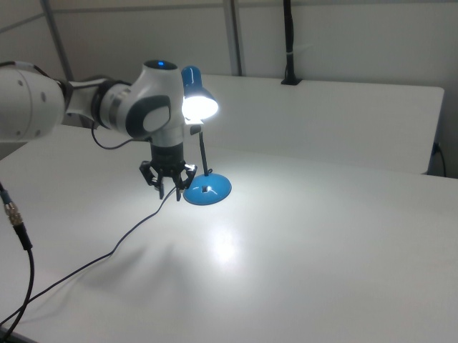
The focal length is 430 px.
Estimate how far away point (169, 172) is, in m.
1.03
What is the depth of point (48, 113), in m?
0.64
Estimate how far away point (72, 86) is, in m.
0.82
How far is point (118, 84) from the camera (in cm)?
86.1
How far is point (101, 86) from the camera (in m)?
0.86
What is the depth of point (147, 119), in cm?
83.4
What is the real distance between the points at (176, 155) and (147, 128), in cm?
15.2
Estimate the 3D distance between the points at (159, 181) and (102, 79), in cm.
28.1
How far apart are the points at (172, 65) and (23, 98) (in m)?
0.34
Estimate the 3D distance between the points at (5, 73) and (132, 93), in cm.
25.7
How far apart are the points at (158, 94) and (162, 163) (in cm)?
18.7
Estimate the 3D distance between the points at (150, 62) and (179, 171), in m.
0.27
